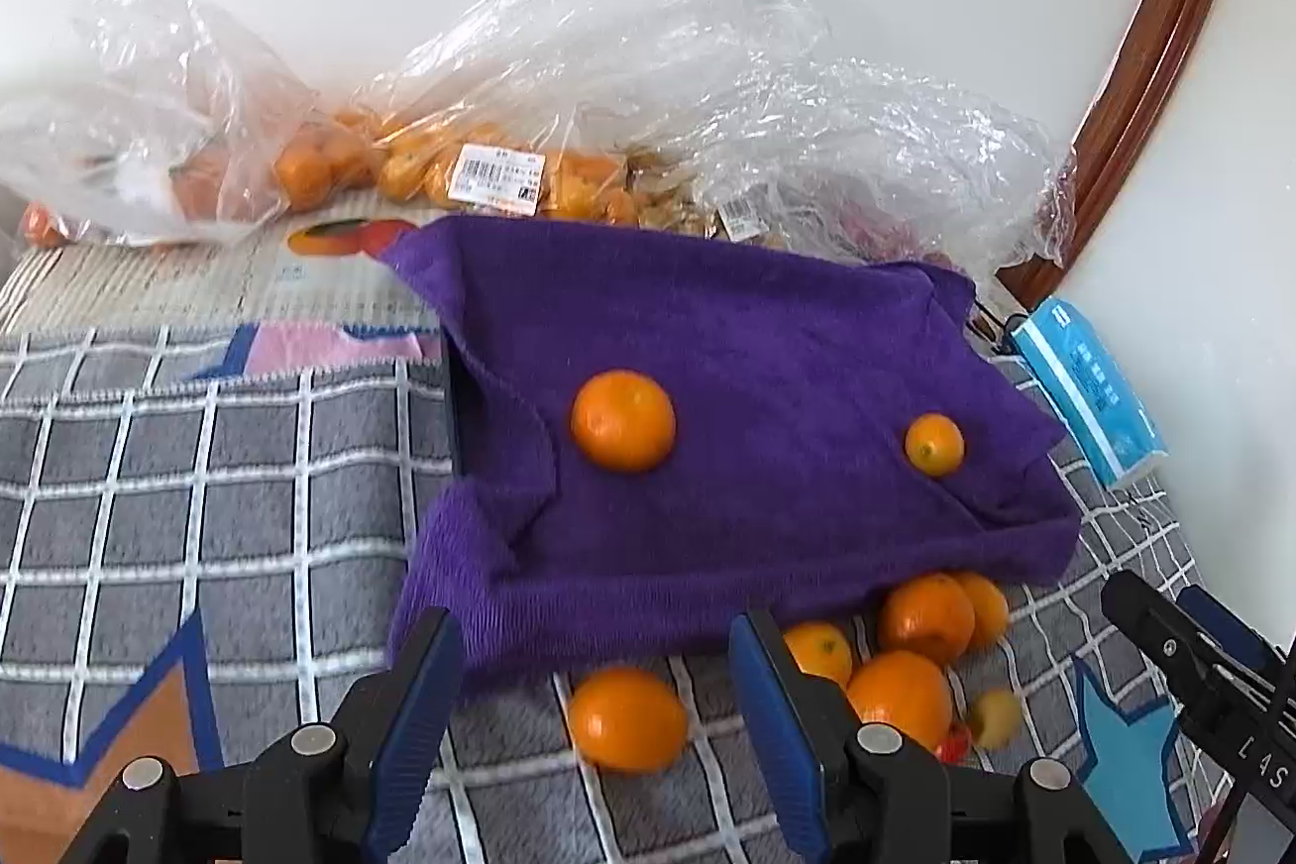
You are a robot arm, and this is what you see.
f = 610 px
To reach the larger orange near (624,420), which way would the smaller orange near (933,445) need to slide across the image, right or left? Left.
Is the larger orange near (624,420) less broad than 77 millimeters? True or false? True.
